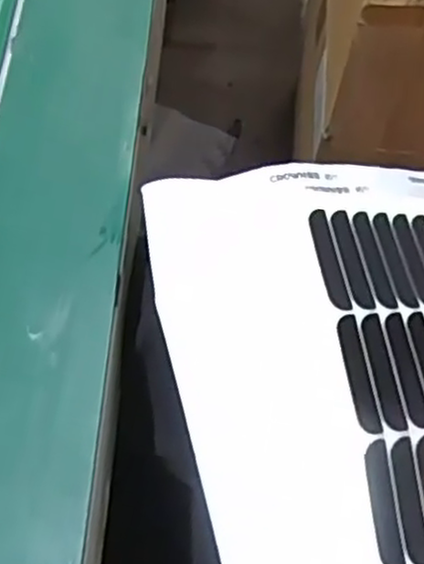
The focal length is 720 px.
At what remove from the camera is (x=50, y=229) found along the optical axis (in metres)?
0.237

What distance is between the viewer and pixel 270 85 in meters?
1.088

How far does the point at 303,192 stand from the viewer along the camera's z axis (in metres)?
0.257

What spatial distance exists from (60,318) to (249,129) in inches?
37.07

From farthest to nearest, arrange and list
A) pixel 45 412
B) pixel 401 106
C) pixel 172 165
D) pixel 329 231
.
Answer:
pixel 172 165 → pixel 401 106 → pixel 329 231 → pixel 45 412

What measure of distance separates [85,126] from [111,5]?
0.200ft

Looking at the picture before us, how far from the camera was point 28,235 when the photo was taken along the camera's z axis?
9.27 inches

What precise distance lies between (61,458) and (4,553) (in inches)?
1.10

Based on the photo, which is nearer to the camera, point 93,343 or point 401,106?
point 93,343

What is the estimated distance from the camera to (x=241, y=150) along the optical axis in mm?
1139

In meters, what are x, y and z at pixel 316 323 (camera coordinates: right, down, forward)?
(0.034, 0.013, 0.238)

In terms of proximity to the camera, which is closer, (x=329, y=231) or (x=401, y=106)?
(x=329, y=231)

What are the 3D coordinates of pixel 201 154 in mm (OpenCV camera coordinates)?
(-16, -200, 1102)

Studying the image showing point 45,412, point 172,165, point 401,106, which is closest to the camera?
point 45,412

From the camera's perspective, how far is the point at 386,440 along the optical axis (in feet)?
0.750

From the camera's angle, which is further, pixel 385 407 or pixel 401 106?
pixel 401 106

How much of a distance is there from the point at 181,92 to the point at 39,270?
0.900 meters

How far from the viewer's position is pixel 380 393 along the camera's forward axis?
0.235 meters

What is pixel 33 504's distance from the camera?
0.210 m

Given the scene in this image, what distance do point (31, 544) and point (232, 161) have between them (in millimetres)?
982

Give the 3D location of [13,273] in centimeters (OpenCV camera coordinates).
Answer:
(-6.4, -0.3, 23.1)

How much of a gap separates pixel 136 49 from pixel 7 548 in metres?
0.176

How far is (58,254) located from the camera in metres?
0.235
